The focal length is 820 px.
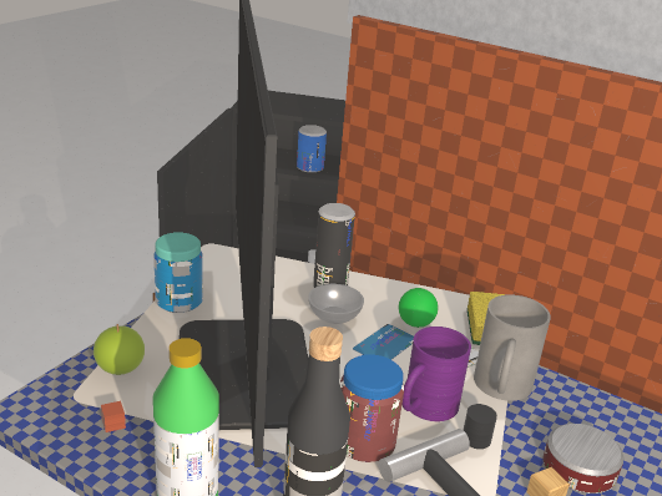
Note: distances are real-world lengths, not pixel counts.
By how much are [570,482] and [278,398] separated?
35.3 centimetres

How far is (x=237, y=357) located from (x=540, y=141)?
1.996 ft

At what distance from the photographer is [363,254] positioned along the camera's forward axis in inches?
62.87

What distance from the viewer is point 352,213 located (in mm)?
1181

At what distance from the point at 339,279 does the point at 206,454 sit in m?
0.464

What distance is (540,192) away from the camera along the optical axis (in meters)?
1.347

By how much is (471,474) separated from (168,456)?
0.348 metres

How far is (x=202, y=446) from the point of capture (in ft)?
2.602

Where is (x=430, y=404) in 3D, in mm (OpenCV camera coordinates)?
(121, 190, 985)

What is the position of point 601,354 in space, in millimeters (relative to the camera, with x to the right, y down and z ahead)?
(463, 183, 1397)

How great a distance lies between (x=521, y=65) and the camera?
4.214 ft

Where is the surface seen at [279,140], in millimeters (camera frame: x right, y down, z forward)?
(-145, -306, 2323)

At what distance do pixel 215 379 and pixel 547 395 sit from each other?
1.413 ft

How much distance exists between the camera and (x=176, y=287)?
113.3 cm

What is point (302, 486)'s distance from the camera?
2.599 feet

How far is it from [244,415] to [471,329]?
0.370 m

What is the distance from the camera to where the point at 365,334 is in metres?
1.149

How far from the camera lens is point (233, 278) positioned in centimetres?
125.4
